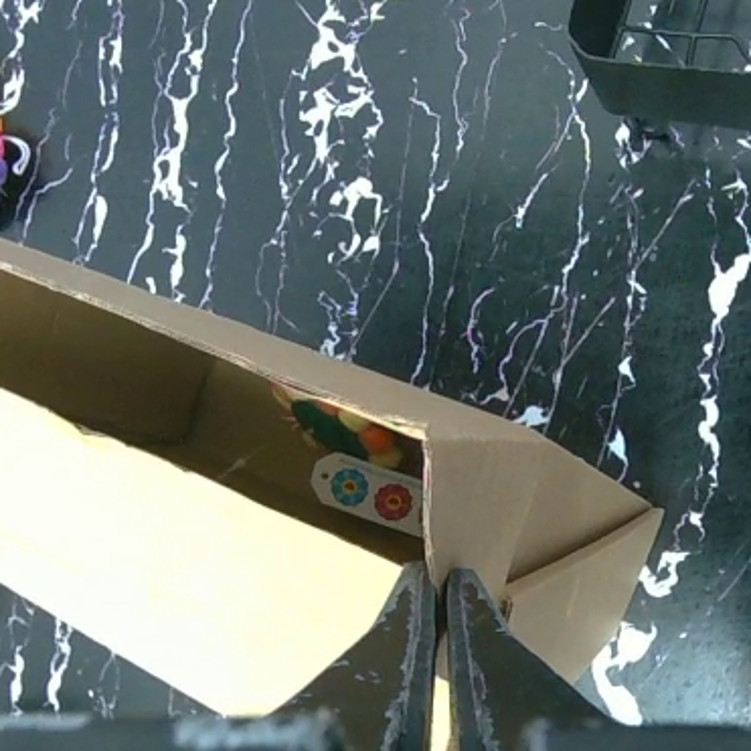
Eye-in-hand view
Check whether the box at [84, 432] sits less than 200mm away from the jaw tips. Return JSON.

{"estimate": true}

